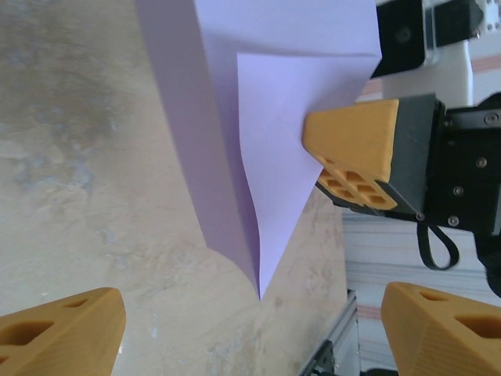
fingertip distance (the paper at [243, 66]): 0.07 m
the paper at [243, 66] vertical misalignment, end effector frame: 0.06 m up
